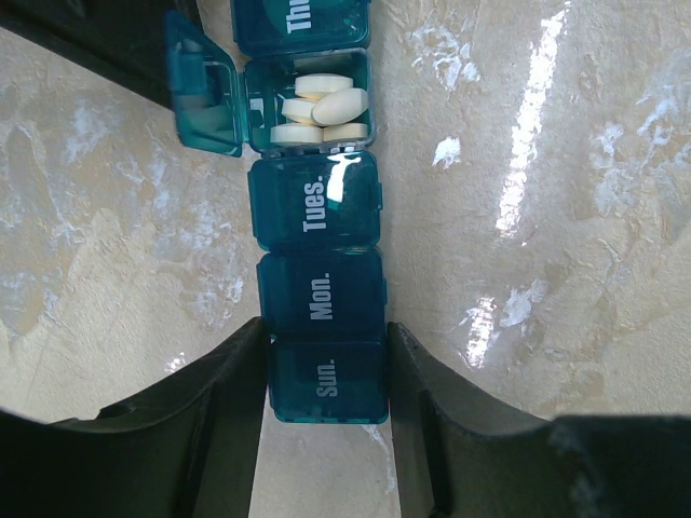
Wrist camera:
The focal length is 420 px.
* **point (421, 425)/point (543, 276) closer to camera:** point (421, 425)
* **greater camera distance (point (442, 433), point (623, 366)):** point (623, 366)
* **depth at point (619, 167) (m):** 0.135
